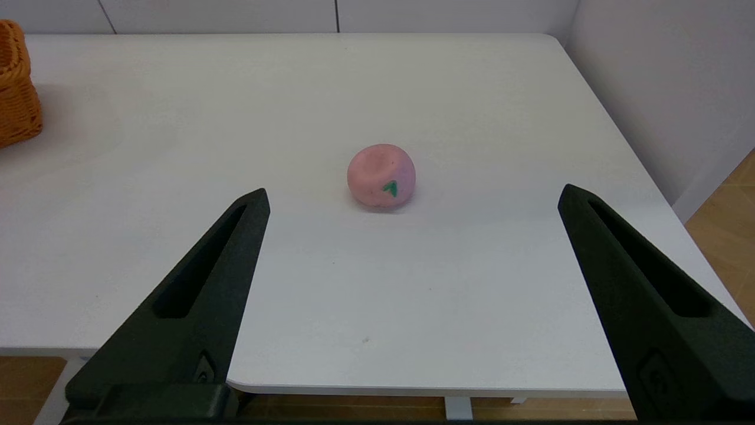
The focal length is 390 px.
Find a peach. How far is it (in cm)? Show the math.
Location: (381, 175)
Edge pixels: (347, 177), (416, 177)
Size in the image = 416 − 347 = 69 px
True size ≈ 6.8 cm
Distance from the camera = focal length × true size / size in the image = 390 × 6.8 / 69 = 38.4 cm
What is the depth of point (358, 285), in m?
0.333
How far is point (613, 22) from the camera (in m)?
0.542
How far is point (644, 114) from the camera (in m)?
0.476
